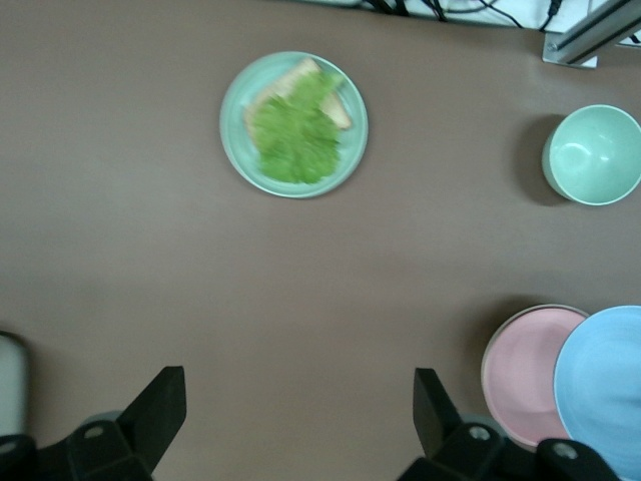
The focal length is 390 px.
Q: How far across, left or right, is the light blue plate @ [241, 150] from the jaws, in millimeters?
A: left: 105 millimeters
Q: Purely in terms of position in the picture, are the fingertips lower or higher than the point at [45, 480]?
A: higher
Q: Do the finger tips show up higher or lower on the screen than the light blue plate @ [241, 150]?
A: lower
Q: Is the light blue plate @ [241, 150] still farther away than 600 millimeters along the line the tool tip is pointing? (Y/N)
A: N
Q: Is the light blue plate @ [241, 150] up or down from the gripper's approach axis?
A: up
